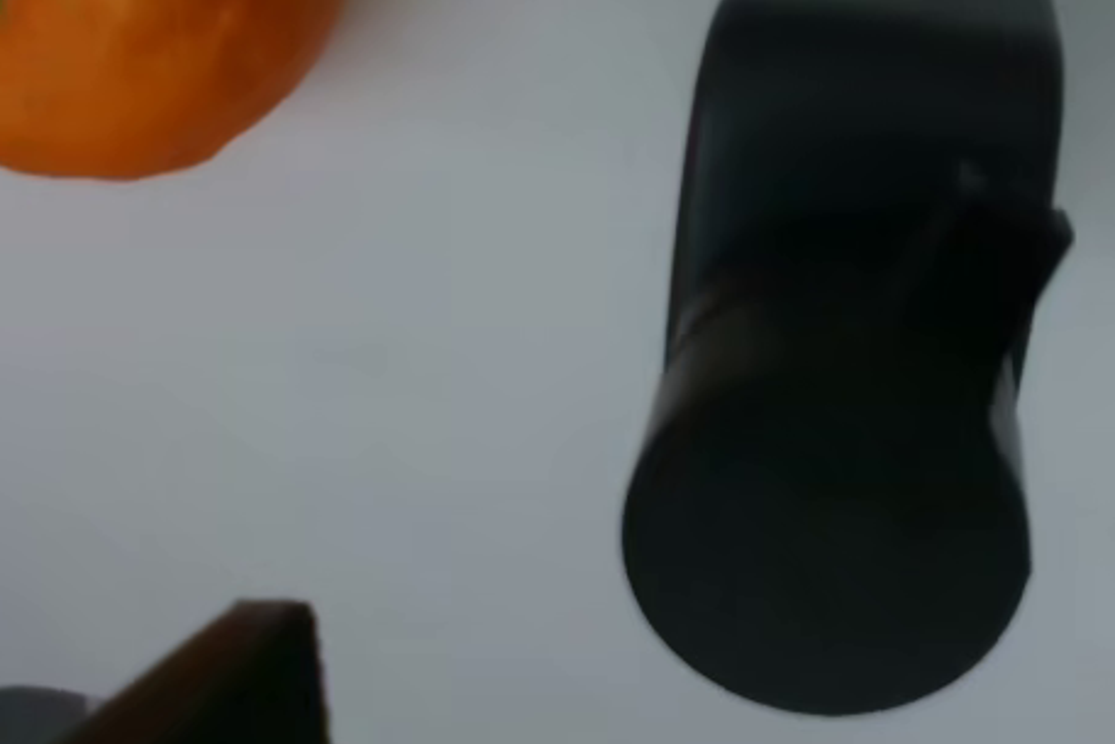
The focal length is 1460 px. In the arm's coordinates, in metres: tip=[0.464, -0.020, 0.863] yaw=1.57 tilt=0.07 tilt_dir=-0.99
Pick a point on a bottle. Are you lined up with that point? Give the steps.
Bottle: pixel (850, 289)
Where the gripper would land: (815, 671)
Gap right in the image: about 0.003 m
Gap up in the image: about 0.028 m
Image right, in the arm's axes = (cos(yaw), sin(yaw)) = (cos(1.57), sin(1.57)) = (0.001, 1.000)
Image up, in the arm's axes = (-sin(yaw), cos(yaw)) = (-1.000, 0.001)
Move = gap right * image right + gap up * image up = 0.003 * (0.001, 1.000) + 0.028 * (-1.000, 0.001) = (-0.028, 0.003) m
Target = tip + move = (0.464, -0.020) + (-0.028, 0.003) = (0.436, -0.017) m
Length of the move = sqrt((-0.028)^2 + 0.003^2) = 0.028 m
Lined up (within 0.02 m)? 0.028 >= 0.02, so no
